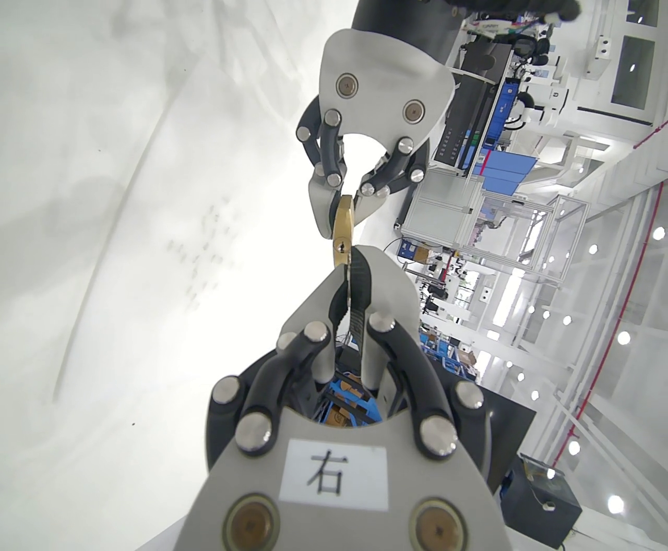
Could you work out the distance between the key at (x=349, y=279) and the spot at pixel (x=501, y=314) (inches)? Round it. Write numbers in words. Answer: Two hundred fifty-four inches.
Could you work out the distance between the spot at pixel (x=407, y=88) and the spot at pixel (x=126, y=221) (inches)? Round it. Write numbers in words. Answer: Eight inches.
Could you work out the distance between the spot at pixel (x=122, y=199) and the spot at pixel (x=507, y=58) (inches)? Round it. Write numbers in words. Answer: One hundred seventy-three inches.
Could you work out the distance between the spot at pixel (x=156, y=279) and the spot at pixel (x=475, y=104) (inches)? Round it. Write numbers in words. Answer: One hundred forty-eight inches.
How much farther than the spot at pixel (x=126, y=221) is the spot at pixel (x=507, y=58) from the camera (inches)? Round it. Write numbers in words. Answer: One hundred seven inches.
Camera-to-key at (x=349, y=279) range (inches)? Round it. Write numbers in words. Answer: Five inches.
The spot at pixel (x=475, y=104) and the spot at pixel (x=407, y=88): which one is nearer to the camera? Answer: The spot at pixel (x=407, y=88).
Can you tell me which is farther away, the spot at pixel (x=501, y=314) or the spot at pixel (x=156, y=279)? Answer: The spot at pixel (x=501, y=314).
